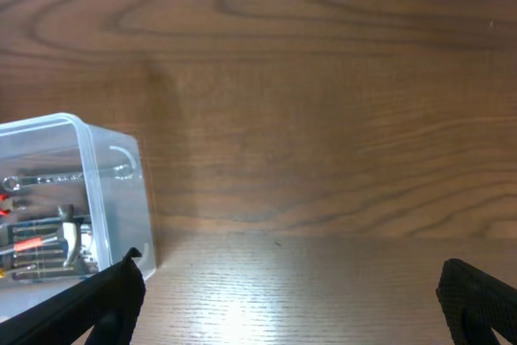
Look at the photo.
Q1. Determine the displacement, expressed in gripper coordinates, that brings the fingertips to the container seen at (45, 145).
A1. Left: 29.6 cm, down: 5.5 cm and forward: 27.8 cm

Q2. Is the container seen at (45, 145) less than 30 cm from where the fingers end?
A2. No

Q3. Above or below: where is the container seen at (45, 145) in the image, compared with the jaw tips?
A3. Above

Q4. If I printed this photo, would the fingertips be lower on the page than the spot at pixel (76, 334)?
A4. No

